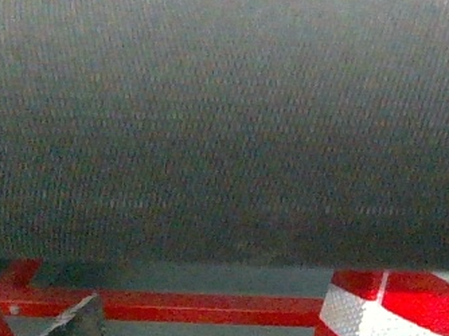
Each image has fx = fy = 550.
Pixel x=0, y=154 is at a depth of 15.3cm.
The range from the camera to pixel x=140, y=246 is 16.0cm.
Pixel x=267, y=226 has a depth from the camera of 15.3cm.
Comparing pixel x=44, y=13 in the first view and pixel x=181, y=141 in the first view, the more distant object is pixel x=44, y=13 in the first view.
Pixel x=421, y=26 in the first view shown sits 16.9cm from the camera.
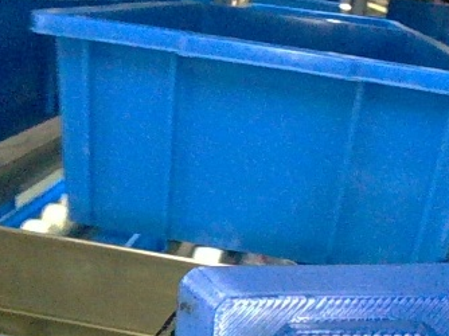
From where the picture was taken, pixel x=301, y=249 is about 42.3cm away.
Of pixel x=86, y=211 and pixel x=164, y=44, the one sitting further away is pixel x=86, y=211.
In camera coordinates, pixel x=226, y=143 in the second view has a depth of 40.9cm.
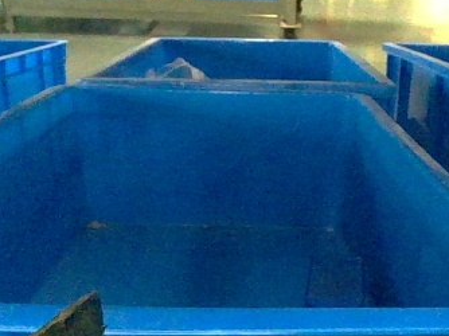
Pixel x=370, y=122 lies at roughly 48.0cm from the camera.
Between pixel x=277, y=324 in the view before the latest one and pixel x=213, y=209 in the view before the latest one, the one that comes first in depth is pixel x=277, y=324 in the view before the latest one.
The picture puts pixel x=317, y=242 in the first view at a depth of 15.4cm.
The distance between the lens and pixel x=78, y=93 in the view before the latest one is 42.3cm.
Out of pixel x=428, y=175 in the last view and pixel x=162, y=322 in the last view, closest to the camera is pixel x=162, y=322 in the last view.
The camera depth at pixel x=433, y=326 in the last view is 16.7cm.
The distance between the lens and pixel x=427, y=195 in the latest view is 31.6cm.
